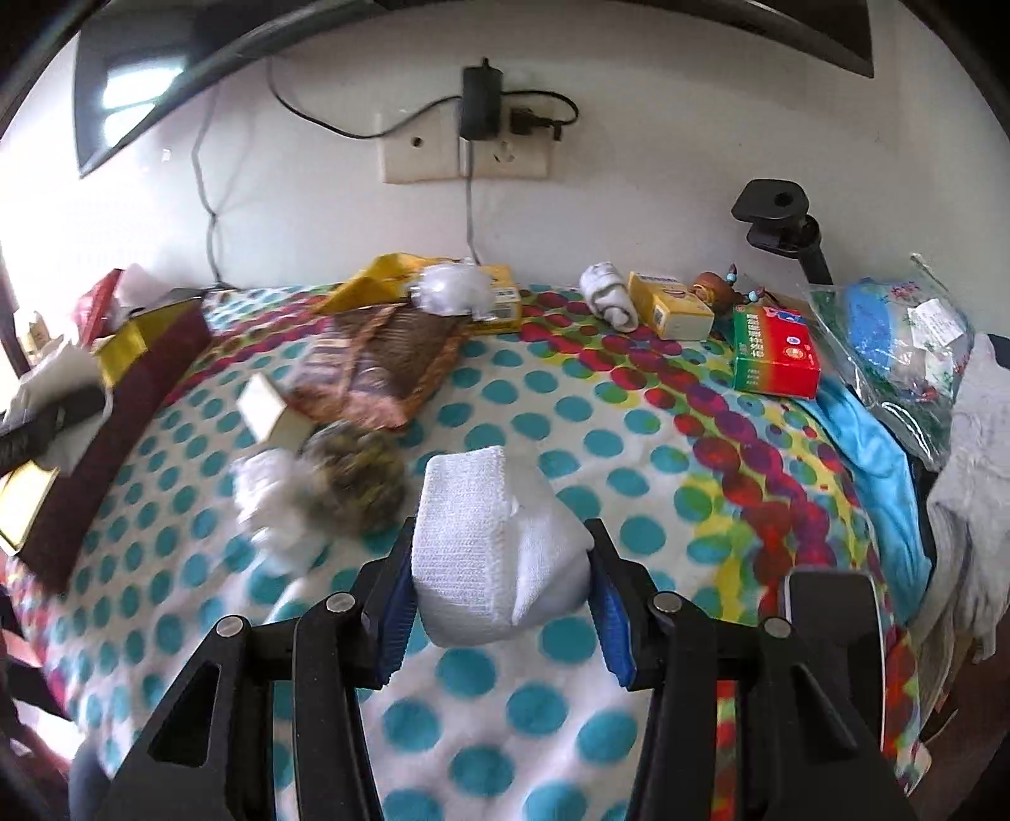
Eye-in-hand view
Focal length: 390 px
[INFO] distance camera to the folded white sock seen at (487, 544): 0.087 metres
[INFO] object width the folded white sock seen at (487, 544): 0.044 metres
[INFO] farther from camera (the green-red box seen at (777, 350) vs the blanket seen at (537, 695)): The green-red box
